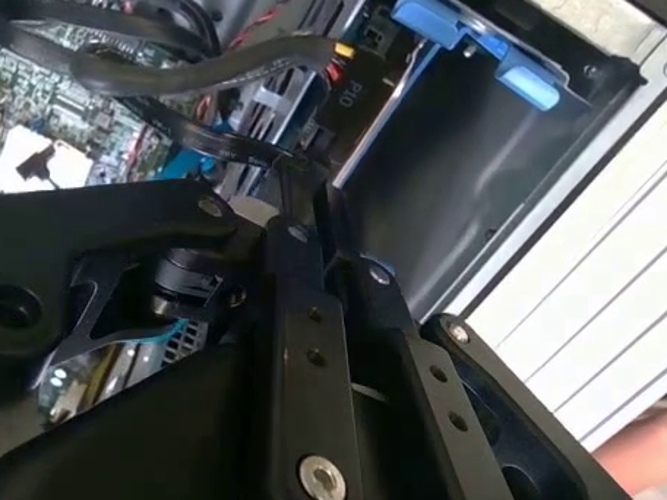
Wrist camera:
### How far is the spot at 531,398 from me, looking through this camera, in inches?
4.4 inches.

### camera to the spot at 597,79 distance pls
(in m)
0.150 meters.

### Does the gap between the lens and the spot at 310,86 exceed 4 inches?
Yes.

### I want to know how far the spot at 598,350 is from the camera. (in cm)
41.6 centimeters.

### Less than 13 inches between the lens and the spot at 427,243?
Yes.

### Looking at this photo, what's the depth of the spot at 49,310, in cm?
7.1 centimeters.

